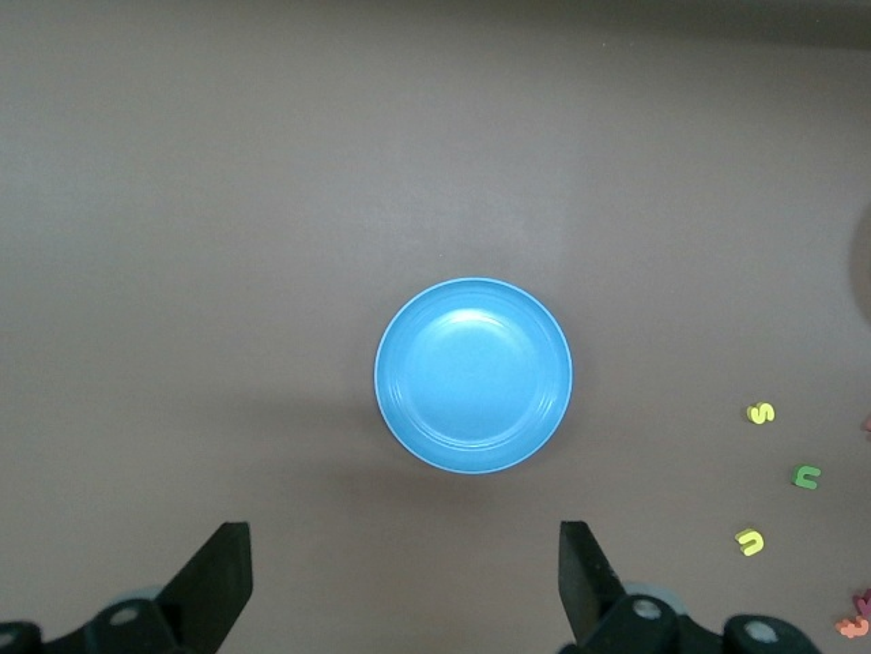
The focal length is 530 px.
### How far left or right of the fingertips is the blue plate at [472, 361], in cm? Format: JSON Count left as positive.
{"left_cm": -4.4}

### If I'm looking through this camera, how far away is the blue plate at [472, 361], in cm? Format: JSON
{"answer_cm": 54.4}

